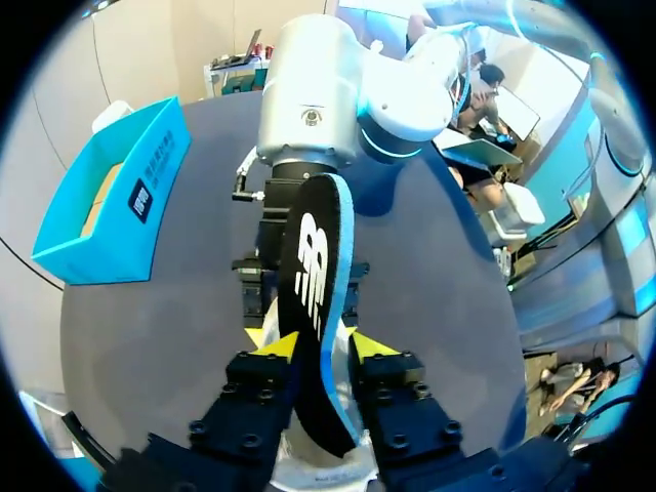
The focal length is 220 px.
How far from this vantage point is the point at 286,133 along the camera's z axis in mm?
153

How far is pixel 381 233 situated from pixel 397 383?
290mm

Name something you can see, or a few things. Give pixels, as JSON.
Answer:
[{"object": "insole", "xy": [314, 268]}]

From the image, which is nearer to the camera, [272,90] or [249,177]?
[272,90]

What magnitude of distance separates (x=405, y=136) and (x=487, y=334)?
0.340 metres

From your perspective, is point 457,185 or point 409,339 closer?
point 409,339

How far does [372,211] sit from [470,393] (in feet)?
1.165

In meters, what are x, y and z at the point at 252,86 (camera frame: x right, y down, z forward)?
(-0.521, -1.163, 1.146)

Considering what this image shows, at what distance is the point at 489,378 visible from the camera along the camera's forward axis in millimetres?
240

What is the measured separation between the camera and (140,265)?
23.9 centimetres

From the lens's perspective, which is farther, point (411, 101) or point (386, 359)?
point (411, 101)

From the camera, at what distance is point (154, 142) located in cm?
25.5

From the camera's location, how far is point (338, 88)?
15.2 centimetres

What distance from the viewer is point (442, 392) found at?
0.763 feet

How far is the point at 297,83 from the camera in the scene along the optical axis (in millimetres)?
144

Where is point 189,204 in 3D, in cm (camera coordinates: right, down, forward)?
(-24.8, -8.4, 33.0)

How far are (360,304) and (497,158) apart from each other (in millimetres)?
952

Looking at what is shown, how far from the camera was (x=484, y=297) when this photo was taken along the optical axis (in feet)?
1.018
